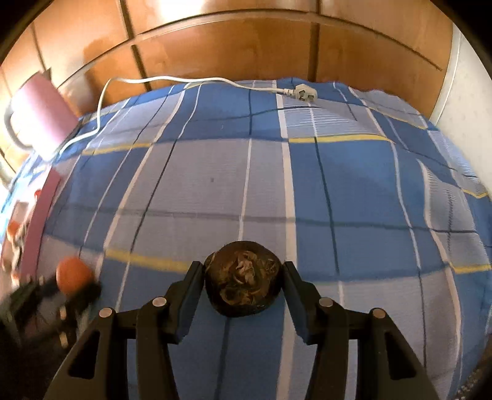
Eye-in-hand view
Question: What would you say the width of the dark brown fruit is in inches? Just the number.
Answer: 1.7

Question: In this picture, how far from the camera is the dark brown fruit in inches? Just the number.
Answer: 3.8

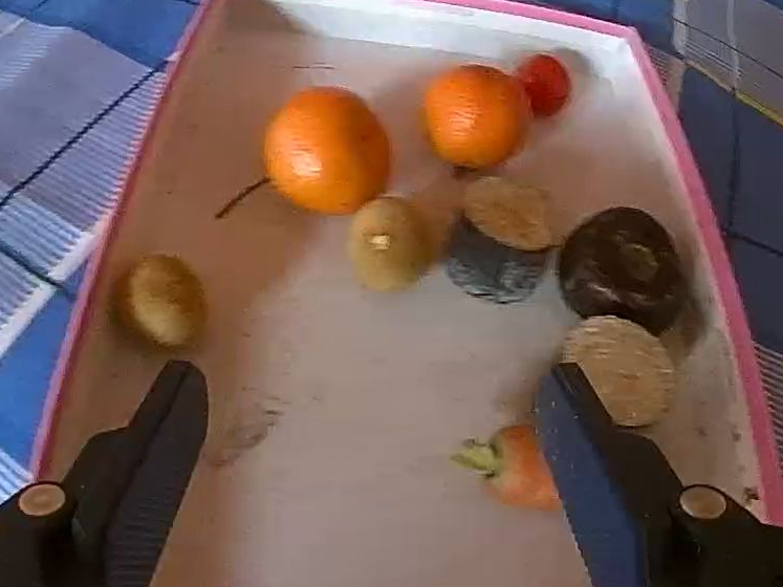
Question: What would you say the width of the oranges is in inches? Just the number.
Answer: 1.6

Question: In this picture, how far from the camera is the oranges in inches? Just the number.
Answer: 7.5

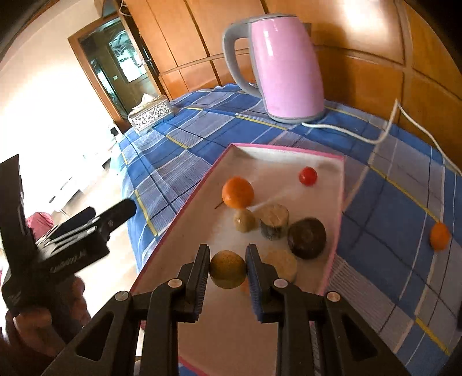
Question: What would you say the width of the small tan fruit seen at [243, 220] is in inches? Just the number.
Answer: 1.0

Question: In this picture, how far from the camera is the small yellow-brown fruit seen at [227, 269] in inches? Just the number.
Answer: 4.1

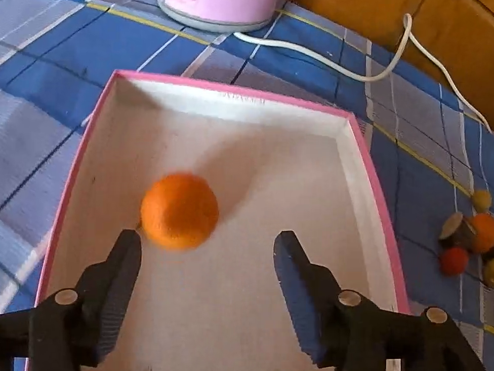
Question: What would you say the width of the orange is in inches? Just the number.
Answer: 1.6

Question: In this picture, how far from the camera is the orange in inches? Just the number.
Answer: 5.7

